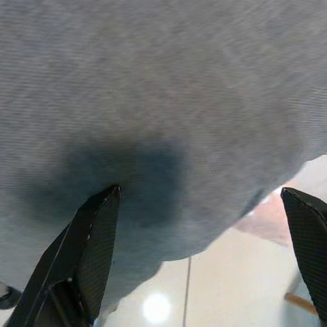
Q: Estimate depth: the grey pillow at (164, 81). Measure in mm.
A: 89 mm
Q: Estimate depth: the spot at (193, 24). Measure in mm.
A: 84 mm
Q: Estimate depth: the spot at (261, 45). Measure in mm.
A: 96 mm
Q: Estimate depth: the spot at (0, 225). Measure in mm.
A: 112 mm
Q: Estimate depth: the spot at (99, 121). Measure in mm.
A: 94 mm
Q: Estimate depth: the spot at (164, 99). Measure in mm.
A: 92 mm
